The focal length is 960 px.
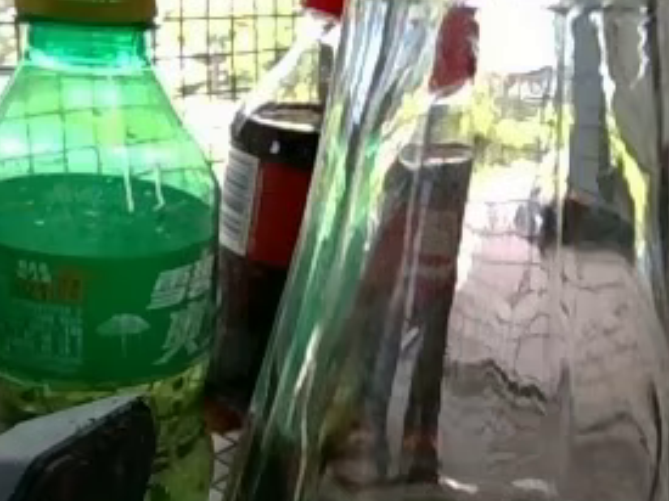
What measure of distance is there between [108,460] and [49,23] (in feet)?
0.53

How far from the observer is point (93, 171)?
22.4 centimetres

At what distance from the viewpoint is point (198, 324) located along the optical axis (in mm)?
244

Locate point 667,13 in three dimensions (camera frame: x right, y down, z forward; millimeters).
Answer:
(28, -20, 82)

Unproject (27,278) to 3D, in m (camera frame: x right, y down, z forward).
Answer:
(-0.070, 0.007, 0.225)

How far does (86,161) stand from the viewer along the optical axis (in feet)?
0.74

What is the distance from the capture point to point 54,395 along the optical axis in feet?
0.76

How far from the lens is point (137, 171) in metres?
0.23

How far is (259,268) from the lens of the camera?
0.30m

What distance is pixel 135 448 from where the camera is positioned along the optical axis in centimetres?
9.2

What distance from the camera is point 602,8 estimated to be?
0.258 ft

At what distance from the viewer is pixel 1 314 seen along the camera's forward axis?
23.1cm

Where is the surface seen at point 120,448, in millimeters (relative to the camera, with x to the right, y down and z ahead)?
(-20, 18, 89)
